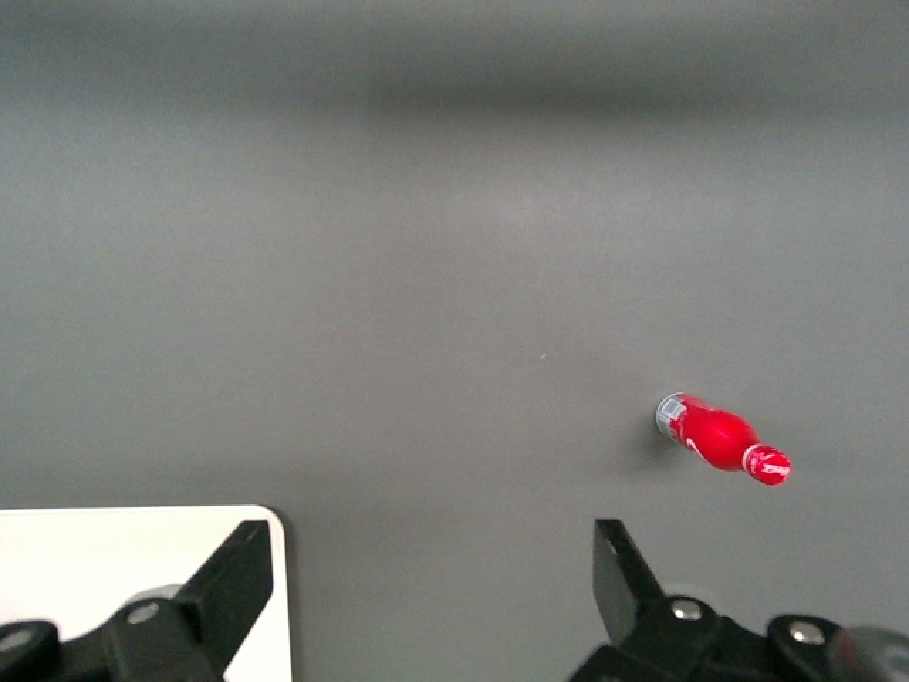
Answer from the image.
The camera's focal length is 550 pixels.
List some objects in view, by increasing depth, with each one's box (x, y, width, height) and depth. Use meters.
- red bottle: [656, 392, 135, 94], 0.467 m
- white board: [0, 506, 291, 176], 0.592 m

